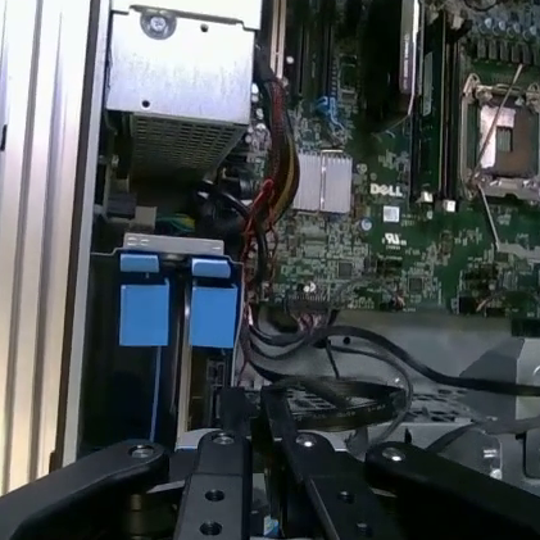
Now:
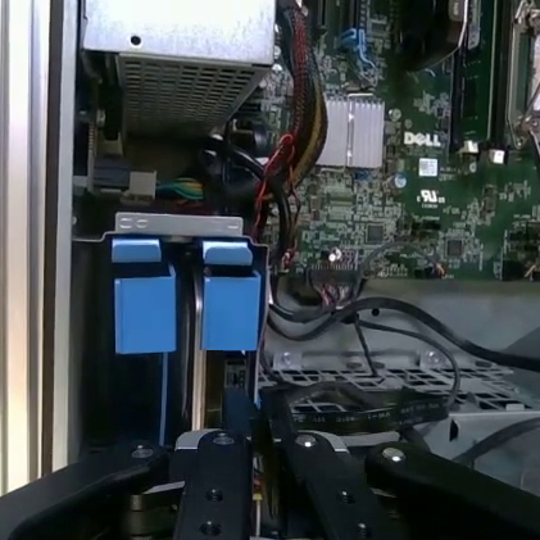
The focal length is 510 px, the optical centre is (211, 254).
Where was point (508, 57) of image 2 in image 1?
[458, 123]
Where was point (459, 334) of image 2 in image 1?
[420, 361]
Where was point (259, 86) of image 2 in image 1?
[245, 141]
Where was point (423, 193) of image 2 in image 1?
[387, 235]
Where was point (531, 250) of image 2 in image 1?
[484, 289]
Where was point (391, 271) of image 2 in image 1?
[359, 303]
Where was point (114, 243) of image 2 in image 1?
[122, 256]
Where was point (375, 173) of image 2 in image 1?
[345, 217]
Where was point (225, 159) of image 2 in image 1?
[215, 202]
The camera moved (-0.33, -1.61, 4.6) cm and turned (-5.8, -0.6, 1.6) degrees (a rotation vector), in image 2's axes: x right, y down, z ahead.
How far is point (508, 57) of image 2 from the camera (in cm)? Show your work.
Match in image 1: (458, 123)
Lens distortion: small
Corrected for the turn = (458, 123) rotated by (5.8, 0.6, -1.6) degrees = (468, 58)
Shift in x = 468 − 508 = -40 px
Pixels from centre = 468 − 211 = 257 px
Depth = (focal length × move right − pixels from centre × move ahead) ÷ shift = (510 × (-0.33) − 257 × 4.6) ÷ (-40) = (-168.3 − 1182.2) ÷ (-40) = -1350.5 ÷ (-40) = 33.8 cm
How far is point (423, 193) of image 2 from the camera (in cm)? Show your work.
Match in image 1: (387, 235)
Lens distortion: small
Corrected for the turn = (387, 235) rotated by (5.8, 0.6, -1.6) degrees = (393, 178)
Shift in x = 393 − 423 = -30 px
Pixels from centre = 393 − 211 = 182 px
Depth = (focal length × move right − pixels from centre × move ahead) ÷ shift = (510 × (-0.33) − 182 × 4.6) ÷ (-30) = (-168.3 − 837.2) ÷ (-30) = -1005.5 ÷ (-30) = 33.5 cm
